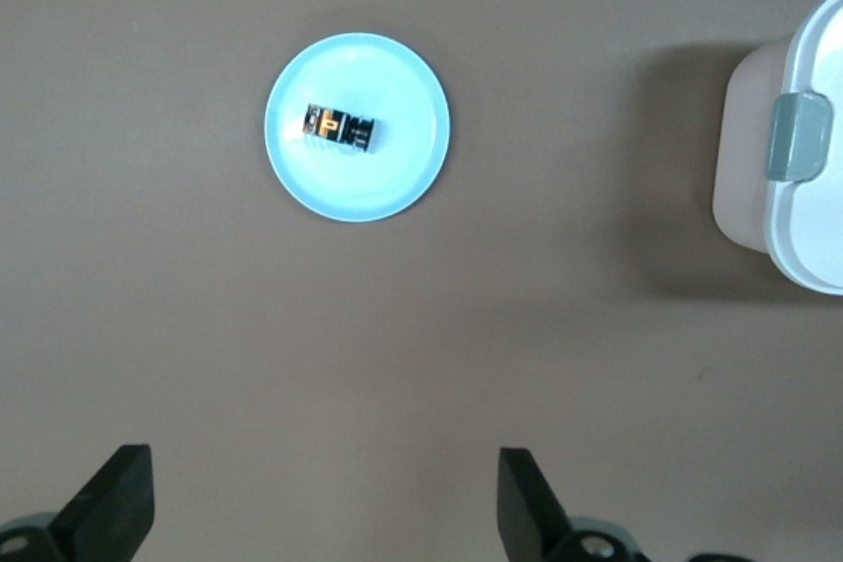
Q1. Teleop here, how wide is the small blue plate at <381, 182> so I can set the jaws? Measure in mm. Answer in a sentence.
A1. In reality, the small blue plate at <381, 182> is 186 millimeters wide.

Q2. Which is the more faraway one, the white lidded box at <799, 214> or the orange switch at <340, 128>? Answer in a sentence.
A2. Of the white lidded box at <799, 214> and the orange switch at <340, 128>, the one with the larger depth is the orange switch.

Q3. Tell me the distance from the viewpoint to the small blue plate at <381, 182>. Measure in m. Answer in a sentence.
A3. The small blue plate at <381, 182> sits 0.603 meters from the camera.

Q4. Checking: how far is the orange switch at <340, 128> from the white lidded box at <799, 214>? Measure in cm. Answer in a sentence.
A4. The estimated distance from the white lidded box at <799, 214> to the orange switch at <340, 128> is 38.5 centimeters.

